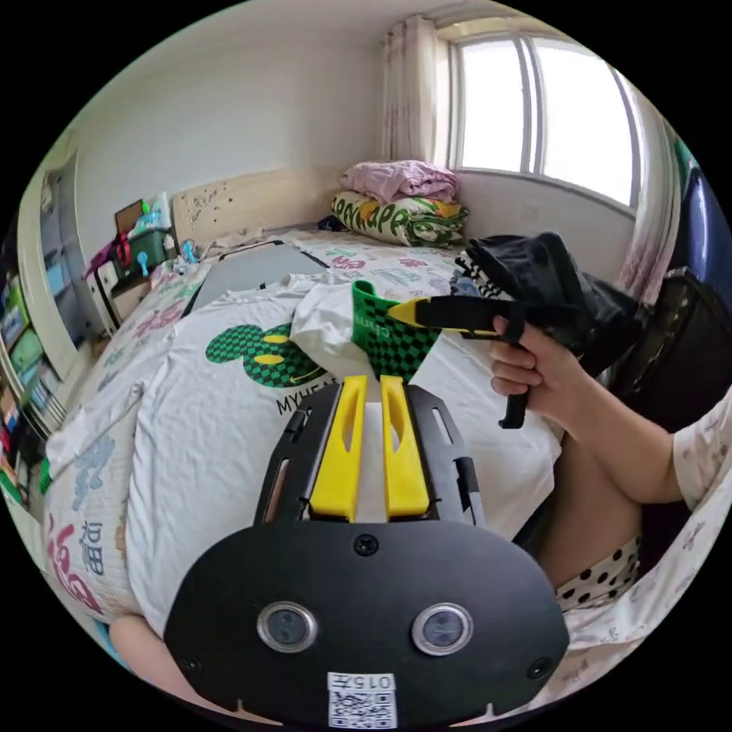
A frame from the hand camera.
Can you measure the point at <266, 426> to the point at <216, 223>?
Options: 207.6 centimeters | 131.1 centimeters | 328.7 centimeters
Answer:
328.7 centimeters
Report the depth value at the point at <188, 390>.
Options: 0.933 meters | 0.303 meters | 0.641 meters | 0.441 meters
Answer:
0.441 meters
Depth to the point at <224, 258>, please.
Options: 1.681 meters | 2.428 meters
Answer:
1.681 meters
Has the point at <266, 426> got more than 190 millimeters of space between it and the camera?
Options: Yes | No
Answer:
Yes
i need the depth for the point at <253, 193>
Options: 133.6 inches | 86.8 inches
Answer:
86.8 inches
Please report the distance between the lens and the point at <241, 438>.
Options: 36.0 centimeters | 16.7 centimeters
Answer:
36.0 centimeters
